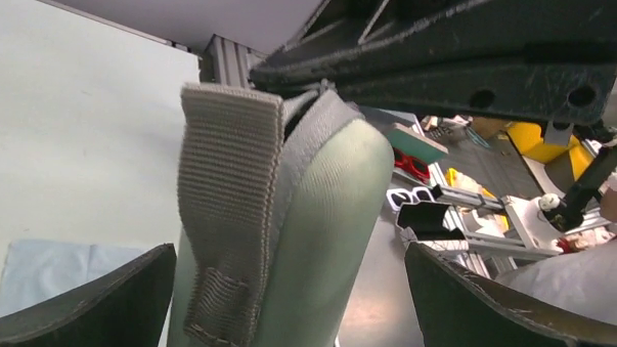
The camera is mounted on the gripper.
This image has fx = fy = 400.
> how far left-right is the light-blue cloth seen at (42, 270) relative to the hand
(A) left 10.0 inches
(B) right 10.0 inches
A
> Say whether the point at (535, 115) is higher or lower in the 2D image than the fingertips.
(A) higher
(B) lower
A
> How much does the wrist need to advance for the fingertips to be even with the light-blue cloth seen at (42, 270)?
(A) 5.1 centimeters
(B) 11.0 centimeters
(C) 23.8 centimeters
B
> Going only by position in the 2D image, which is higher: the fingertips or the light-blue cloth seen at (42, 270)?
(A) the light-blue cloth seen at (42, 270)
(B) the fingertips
B
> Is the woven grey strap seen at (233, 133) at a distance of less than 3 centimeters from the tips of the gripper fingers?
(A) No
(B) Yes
A
